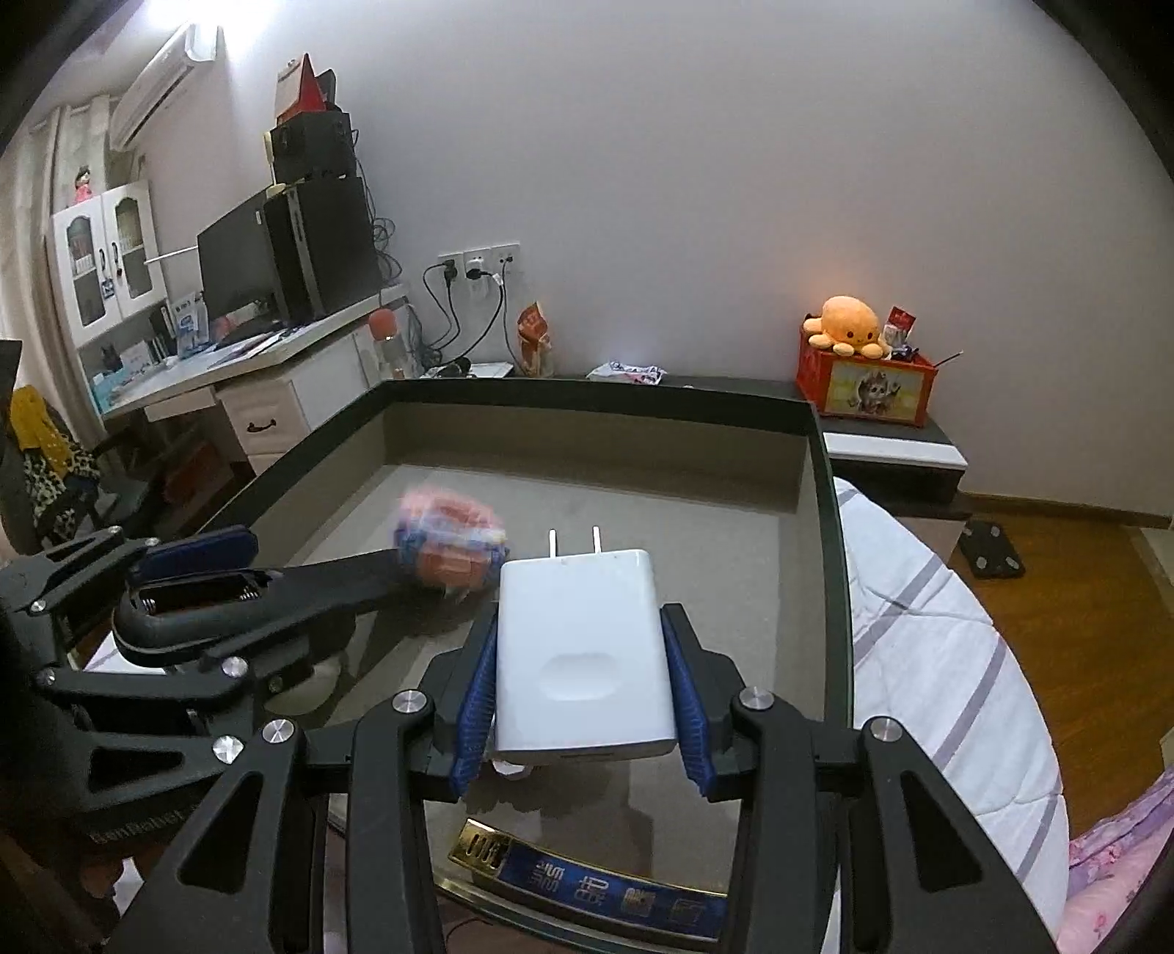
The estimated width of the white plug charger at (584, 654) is 3.7 centimeters.
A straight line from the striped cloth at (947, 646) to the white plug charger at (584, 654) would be 16.5 centimeters long.
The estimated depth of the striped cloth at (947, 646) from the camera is 13.8 centimeters.
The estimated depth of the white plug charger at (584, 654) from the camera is 9.4 centimeters.
